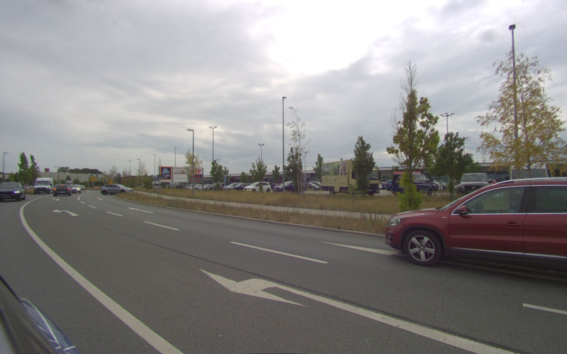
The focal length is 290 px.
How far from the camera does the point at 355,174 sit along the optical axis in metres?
25.1

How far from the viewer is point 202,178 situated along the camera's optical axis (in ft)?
185

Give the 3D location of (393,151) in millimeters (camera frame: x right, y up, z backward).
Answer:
(4002, 846, -10289)

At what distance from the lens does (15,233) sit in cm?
918

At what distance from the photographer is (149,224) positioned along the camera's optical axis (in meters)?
11.1

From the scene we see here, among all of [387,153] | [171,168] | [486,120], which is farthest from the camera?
[171,168]

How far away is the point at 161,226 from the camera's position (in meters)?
10.8

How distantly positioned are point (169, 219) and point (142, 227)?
10.3 feet

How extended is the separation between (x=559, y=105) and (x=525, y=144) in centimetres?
202

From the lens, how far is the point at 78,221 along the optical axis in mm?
12216

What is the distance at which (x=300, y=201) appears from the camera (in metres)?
20.1

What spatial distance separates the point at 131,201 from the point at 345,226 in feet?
75.6

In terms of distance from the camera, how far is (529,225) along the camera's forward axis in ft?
15.0

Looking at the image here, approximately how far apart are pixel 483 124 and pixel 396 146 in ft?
20.4

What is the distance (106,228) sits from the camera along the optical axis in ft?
33.2

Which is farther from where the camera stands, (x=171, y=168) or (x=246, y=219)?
(x=171, y=168)

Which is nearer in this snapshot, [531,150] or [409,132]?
[409,132]

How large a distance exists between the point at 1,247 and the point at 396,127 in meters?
11.4

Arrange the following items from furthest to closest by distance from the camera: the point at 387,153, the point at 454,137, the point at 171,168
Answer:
the point at 171,168 → the point at 454,137 → the point at 387,153

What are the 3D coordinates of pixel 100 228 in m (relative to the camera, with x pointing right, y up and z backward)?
(-6.11, -1.74, -10.06)

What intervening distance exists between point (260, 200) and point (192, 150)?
11877 millimetres

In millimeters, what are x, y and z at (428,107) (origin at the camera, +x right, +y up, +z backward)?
(4847, 2165, -9524)
